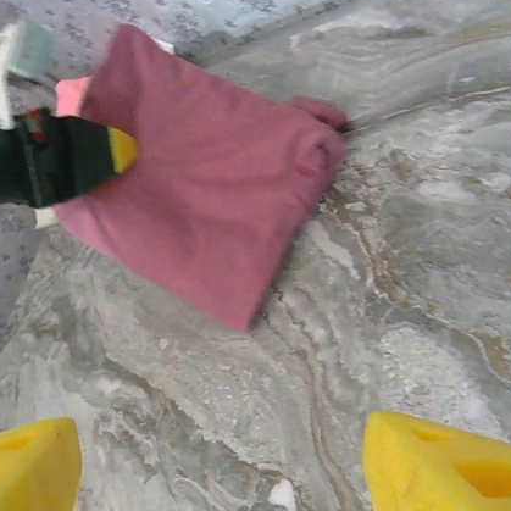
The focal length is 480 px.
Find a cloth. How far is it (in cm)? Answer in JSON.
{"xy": [234, 165], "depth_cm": 38.2}
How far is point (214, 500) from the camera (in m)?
0.33
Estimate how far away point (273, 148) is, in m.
0.37
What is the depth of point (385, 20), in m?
0.41
